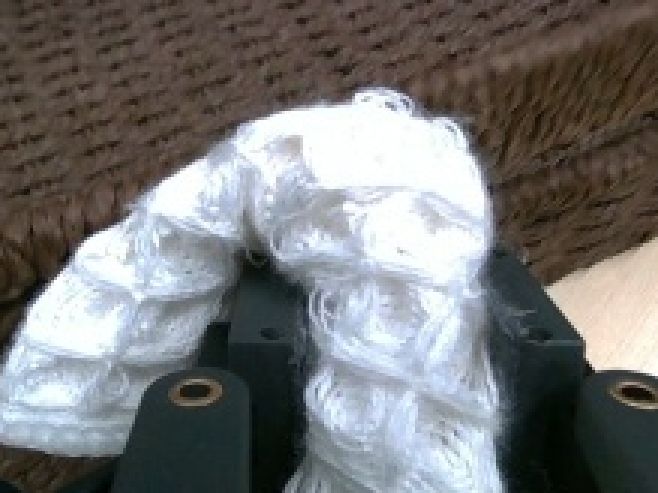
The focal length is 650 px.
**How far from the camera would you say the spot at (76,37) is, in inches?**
11 inches

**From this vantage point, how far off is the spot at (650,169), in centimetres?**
18 centimetres

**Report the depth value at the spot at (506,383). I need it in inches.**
3 inches

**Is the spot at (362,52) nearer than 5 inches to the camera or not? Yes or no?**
no

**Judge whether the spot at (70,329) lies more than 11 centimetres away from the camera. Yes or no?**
no

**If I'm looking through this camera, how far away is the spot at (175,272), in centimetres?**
8 centimetres

